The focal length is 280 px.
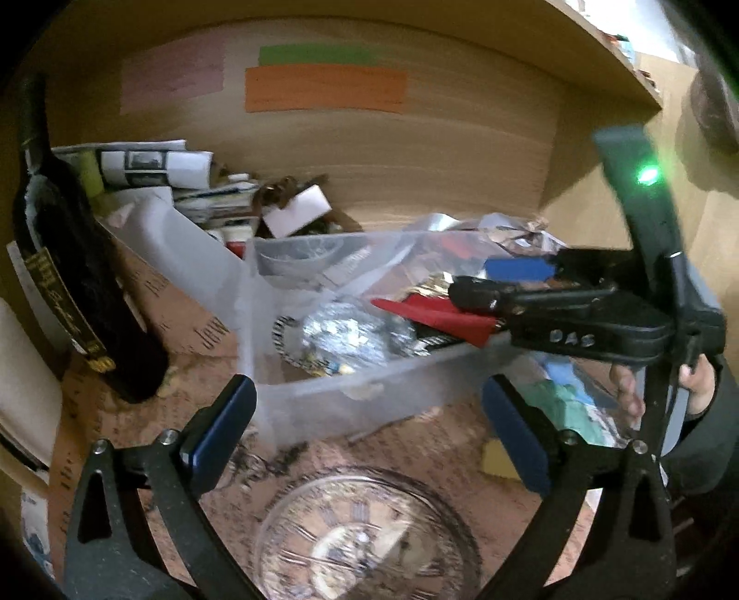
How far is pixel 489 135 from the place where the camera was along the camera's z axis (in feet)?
1.184

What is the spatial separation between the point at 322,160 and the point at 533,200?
40.0 centimetres

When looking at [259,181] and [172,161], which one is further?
[259,181]

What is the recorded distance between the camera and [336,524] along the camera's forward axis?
0.417ft

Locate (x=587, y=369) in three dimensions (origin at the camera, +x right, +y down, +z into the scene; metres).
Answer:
(0.231, 0.076, 0.228)

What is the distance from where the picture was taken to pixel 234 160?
0.294 metres

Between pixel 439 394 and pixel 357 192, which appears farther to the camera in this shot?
pixel 357 192

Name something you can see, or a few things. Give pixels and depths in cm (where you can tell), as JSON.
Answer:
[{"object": "bin lid", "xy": [184, 244], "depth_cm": 20.4}, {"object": "red cloth", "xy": [443, 316], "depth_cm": 16.5}, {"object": "dark wine bottle", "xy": [69, 276]}, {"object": "clear plastic bin", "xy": [323, 396]}, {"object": "small white box", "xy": [300, 207], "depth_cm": 29.3}]

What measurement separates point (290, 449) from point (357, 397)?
0.240 ft

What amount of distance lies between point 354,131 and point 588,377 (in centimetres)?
39.5

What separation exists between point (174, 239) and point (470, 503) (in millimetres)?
300

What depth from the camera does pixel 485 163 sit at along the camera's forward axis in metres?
0.391

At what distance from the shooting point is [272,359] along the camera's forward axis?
0.188 metres

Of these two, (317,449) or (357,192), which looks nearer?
(317,449)

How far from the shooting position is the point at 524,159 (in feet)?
1.313

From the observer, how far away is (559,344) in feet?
0.337

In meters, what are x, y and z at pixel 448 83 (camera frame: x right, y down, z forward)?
(0.109, -0.297, 0.298)

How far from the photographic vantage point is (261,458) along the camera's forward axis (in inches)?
6.23
